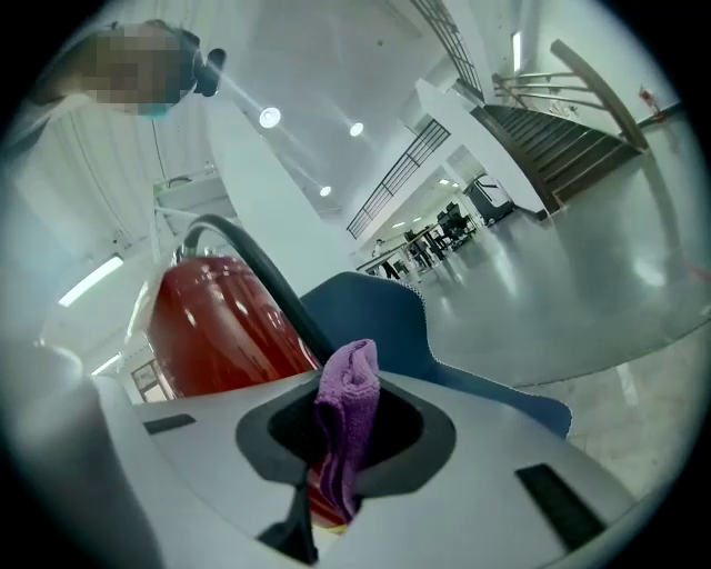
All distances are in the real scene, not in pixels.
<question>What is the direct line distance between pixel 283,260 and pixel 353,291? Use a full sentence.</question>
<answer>The distance separating pixel 283,260 and pixel 353,291 is roughly 0.28 m.</answer>
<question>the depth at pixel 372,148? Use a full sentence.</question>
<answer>As far as I can tell, pixel 372,148 is 5.26 m from the camera.</answer>
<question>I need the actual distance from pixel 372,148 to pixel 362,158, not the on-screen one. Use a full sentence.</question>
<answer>The vector from pixel 372,148 to pixel 362,158 has a length of 0.56 m.</answer>
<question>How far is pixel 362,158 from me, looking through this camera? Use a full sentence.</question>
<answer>Pixel 362,158 has a depth from the camera of 5.63 m.</answer>
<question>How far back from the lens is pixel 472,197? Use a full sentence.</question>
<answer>The range from the camera to pixel 472,197 is 2.95 m.</answer>
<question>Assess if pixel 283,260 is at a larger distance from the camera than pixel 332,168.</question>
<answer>No.</answer>
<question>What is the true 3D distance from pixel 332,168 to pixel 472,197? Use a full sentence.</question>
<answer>The straight-line distance between pixel 332,168 and pixel 472,197 is 4.92 m.</answer>
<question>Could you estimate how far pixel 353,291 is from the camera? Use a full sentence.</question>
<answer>Pixel 353,291 has a depth from the camera of 0.47 m.</answer>
